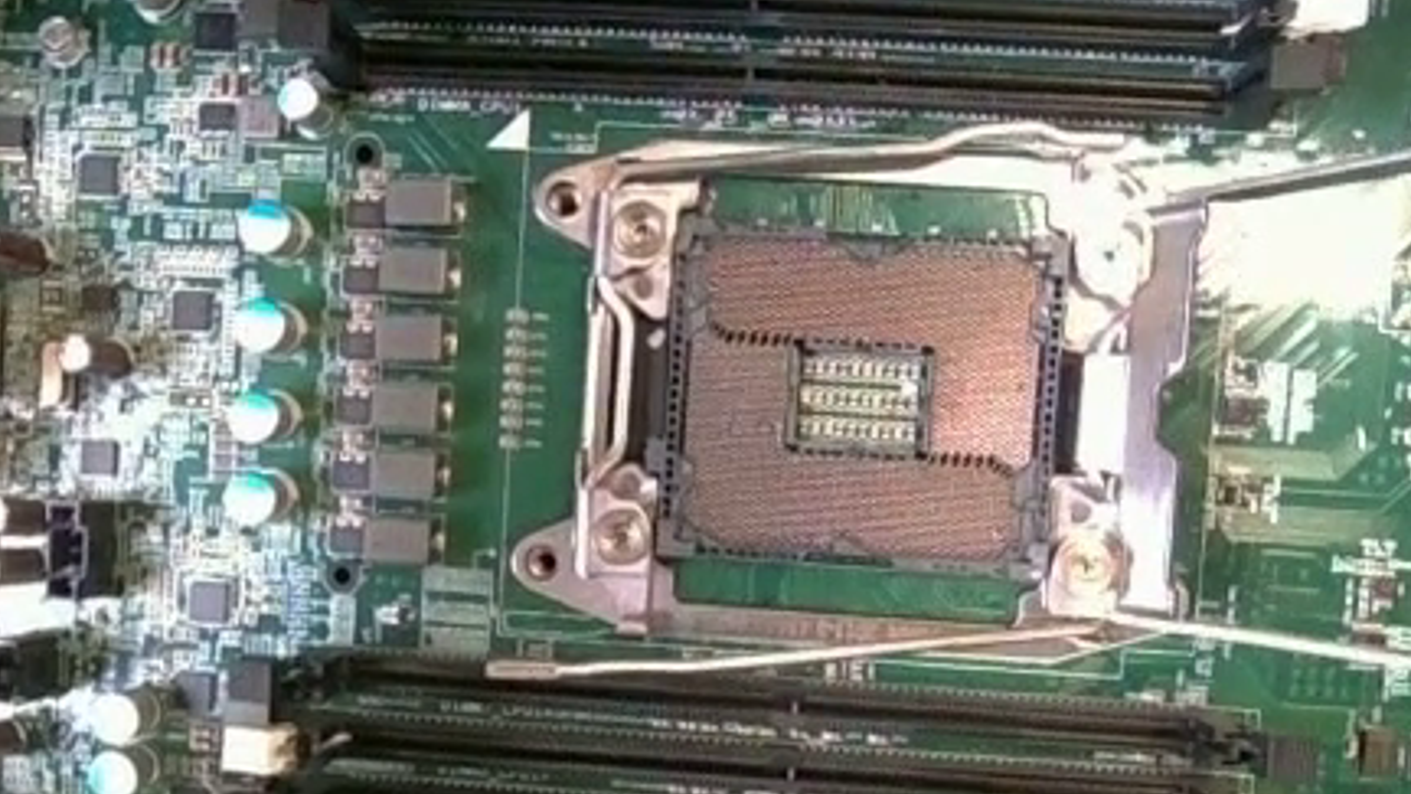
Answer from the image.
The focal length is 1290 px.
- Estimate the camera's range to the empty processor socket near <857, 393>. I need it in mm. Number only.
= 196
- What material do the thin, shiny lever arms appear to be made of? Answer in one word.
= Metal
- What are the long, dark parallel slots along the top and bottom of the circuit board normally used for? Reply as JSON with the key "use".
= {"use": "holding memory modules"}
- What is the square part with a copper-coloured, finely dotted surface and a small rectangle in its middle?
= It is an empty processor socket.
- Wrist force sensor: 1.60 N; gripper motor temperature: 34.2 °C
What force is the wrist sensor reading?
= 1.60 N
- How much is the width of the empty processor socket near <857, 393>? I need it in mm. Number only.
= 57
